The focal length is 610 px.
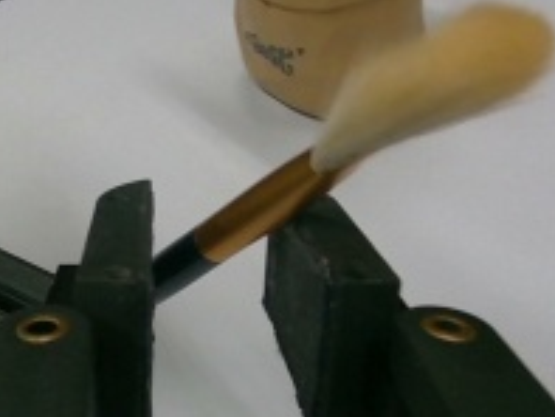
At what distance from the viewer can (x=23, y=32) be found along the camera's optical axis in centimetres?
38.3

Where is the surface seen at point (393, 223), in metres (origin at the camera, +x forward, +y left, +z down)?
(0.236, -0.041, 0.006)

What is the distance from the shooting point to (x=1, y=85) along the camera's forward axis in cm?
34.3

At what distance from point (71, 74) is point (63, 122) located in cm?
4.4

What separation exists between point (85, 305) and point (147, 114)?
0.798ft

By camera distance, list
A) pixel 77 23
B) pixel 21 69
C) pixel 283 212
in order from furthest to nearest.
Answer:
pixel 77 23
pixel 21 69
pixel 283 212

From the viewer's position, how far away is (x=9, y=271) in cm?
16.0

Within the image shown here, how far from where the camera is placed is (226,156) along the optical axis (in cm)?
27.4

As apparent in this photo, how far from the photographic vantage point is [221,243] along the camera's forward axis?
9.7 centimetres

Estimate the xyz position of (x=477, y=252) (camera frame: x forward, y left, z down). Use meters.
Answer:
(0.224, -0.066, 0.015)

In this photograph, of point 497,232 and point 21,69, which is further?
point 21,69

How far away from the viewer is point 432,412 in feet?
0.212

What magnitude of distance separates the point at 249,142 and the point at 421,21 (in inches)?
3.40

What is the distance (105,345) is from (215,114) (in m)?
0.232

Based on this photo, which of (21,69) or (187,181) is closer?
(187,181)

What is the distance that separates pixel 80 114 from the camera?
31.2 centimetres

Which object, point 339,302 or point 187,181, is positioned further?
point 187,181

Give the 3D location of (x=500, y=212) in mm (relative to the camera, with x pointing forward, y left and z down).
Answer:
(234, -76, 1)

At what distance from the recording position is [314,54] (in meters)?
0.252

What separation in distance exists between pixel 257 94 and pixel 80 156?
9.2cm

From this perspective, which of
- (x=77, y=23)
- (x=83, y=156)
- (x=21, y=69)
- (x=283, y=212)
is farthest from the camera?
(x=77, y=23)

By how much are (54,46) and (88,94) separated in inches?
2.58

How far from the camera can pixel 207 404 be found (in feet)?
0.643
